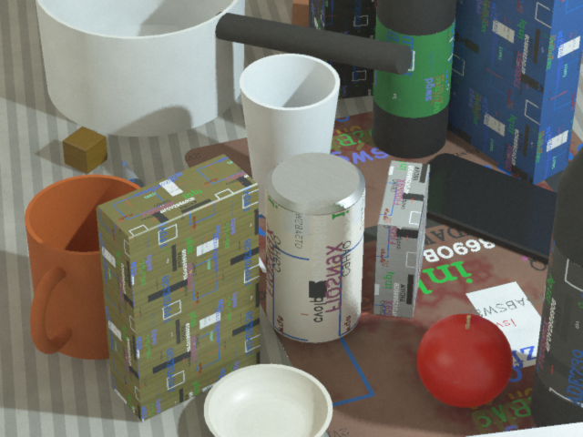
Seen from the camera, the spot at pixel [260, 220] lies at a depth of 1.28 metres.
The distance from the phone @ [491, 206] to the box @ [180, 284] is 0.31 metres.
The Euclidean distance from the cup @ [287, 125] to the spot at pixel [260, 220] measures 0.10 metres.
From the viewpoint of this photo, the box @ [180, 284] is 1.07 metres away.
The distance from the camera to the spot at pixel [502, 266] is 1.24 metres.
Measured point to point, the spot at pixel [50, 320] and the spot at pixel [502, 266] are 0.33 metres apart.
